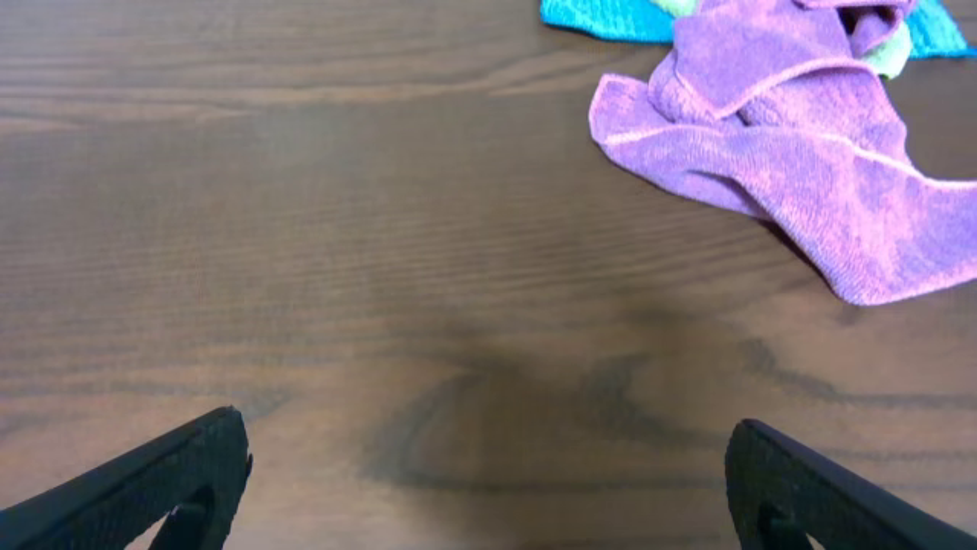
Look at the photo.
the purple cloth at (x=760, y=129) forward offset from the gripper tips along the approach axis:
0.179 m.
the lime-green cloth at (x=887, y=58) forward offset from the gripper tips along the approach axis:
0.276 m.
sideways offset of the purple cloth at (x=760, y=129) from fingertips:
0.135 m right.
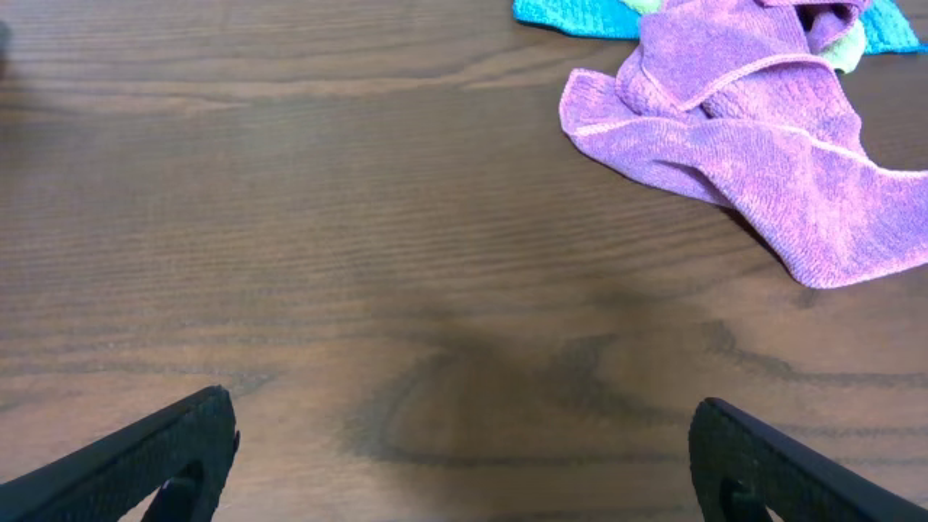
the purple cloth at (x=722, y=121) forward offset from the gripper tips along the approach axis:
0.179 m.
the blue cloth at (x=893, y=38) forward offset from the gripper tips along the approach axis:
0.308 m.
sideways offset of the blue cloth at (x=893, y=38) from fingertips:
0.314 m right.
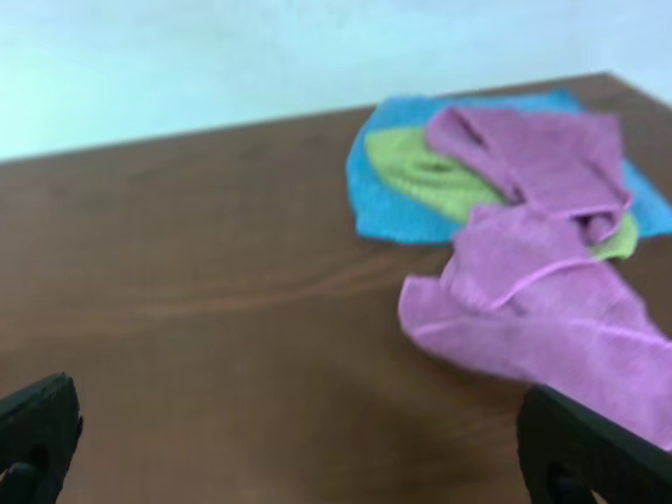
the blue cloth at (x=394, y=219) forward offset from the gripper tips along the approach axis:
0.353 m.
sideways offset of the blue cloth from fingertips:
0.095 m right.
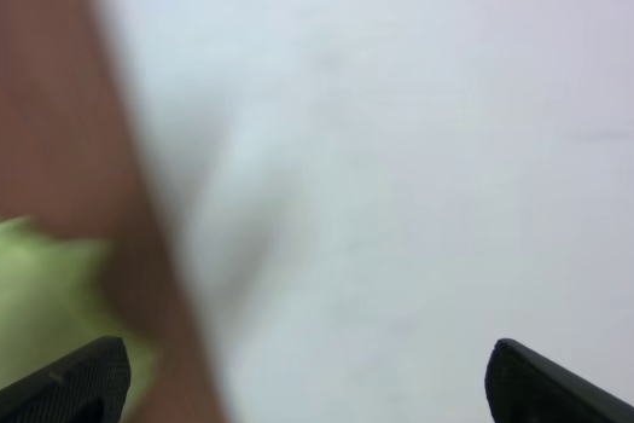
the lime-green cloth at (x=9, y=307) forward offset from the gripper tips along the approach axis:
0.107 m.
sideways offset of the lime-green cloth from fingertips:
0.169 m left.
